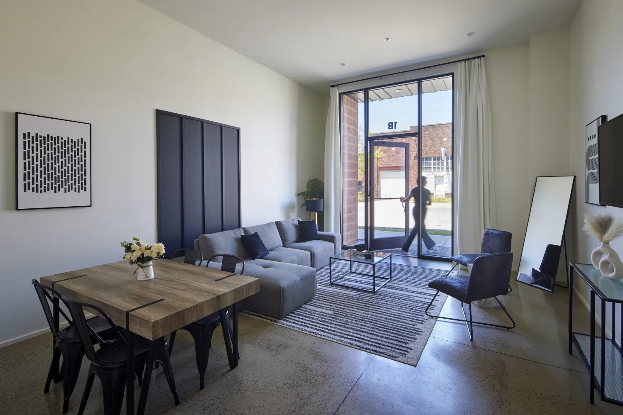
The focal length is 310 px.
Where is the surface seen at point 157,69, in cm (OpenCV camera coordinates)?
(-194, -175, 389)

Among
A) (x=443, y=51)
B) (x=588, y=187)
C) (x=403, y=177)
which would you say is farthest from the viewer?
(x=403, y=177)

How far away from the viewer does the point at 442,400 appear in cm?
206

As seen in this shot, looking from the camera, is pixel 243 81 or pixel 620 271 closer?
pixel 620 271

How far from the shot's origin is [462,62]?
17.4ft

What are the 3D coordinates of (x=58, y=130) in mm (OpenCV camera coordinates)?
(-2470, -749, 3016)

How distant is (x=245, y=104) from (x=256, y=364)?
418 centimetres

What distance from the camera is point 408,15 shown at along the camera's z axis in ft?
13.2

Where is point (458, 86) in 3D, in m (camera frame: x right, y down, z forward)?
(2.55, -2.09, 5.34)

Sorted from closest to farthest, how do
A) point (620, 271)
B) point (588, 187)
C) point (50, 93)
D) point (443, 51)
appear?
point (620, 271) < point (50, 93) < point (588, 187) < point (443, 51)

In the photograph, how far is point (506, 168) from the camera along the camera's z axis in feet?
16.6

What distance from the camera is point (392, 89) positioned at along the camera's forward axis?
619 cm

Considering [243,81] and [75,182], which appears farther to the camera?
[243,81]

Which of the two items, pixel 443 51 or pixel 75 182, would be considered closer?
pixel 75 182

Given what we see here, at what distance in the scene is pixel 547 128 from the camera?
4.57 meters

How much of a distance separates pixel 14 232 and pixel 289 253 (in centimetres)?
304

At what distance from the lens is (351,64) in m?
5.69

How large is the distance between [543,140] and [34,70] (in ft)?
20.6

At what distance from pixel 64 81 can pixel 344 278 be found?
4.09 meters

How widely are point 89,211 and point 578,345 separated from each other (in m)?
4.62

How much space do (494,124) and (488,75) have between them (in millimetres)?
825

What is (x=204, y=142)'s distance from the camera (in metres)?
4.53

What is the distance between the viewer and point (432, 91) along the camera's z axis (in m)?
5.80
